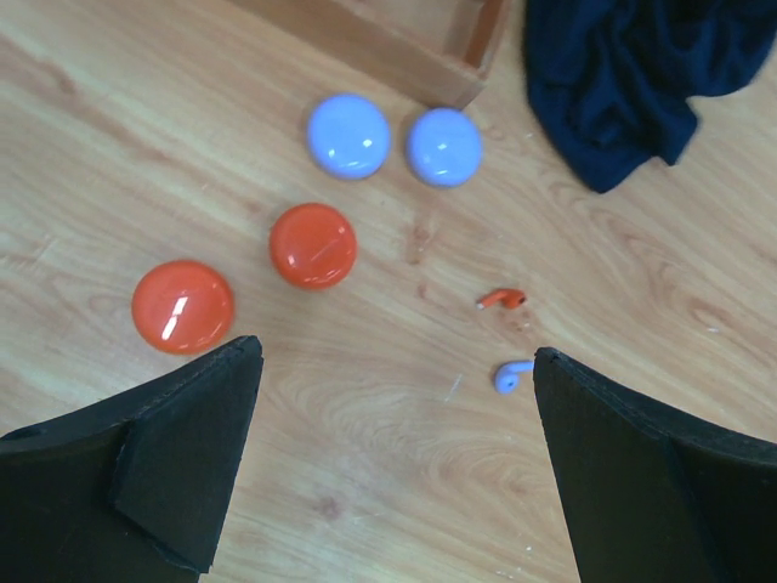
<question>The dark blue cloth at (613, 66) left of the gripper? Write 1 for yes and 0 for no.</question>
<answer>0</answer>
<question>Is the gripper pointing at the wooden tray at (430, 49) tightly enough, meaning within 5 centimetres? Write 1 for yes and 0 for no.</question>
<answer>1</answer>
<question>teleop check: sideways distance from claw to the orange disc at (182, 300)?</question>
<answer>Left by 10.9 centimetres.</answer>
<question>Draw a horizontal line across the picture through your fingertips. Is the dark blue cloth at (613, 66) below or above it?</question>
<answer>Above.</answer>
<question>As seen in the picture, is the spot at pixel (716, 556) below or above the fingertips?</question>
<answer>Below.</answer>
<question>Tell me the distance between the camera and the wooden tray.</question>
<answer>26.1 centimetres.</answer>
